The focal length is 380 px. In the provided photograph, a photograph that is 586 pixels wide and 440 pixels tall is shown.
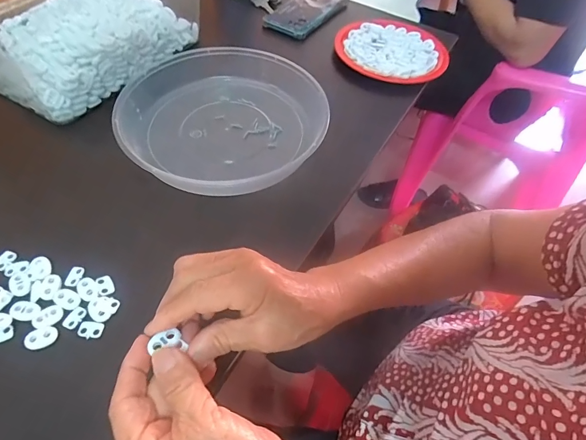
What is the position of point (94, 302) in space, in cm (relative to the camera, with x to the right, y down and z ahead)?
(-16.6, 6.9, 31.6)

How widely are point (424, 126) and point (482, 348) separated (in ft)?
3.02

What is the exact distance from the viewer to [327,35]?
61.1cm

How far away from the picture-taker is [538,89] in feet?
2.66

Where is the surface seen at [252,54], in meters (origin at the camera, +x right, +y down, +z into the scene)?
(-0.054, -0.217, 0.496)

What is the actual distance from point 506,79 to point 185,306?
34.36 inches

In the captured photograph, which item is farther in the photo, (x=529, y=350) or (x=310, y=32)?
(x=310, y=32)

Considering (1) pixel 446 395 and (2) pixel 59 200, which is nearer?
(1) pixel 446 395

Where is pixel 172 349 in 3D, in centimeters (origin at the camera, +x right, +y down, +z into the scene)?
(-7.5, 8.1, 23.6)

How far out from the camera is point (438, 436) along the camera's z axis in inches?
10.50

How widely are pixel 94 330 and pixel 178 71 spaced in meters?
0.33

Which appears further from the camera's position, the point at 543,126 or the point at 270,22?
the point at 543,126

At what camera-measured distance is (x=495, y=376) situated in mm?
245

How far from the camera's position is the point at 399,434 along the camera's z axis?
1.044 feet

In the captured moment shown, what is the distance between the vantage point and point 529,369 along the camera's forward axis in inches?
9.08

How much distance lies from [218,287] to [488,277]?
247mm

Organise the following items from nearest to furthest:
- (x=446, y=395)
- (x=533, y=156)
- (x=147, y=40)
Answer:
1. (x=446, y=395)
2. (x=147, y=40)
3. (x=533, y=156)

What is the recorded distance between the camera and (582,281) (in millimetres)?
248

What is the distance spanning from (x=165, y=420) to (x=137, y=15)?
1.689 feet

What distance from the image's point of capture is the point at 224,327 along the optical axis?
251 mm

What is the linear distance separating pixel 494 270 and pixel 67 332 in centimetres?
36.7

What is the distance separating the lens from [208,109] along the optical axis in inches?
18.82

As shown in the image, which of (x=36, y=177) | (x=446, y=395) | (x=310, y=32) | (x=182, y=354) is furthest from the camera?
(x=310, y=32)
